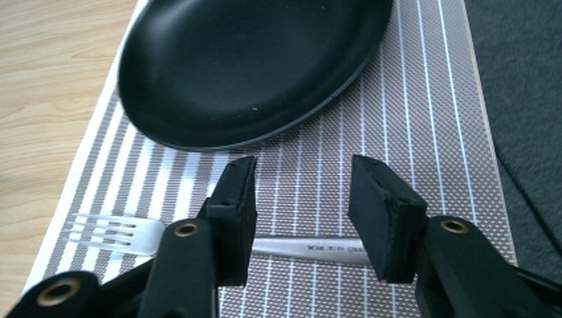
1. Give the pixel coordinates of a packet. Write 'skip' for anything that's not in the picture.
skip
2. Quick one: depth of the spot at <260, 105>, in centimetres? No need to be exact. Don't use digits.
nineteen centimetres
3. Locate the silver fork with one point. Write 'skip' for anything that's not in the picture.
<115, 232>
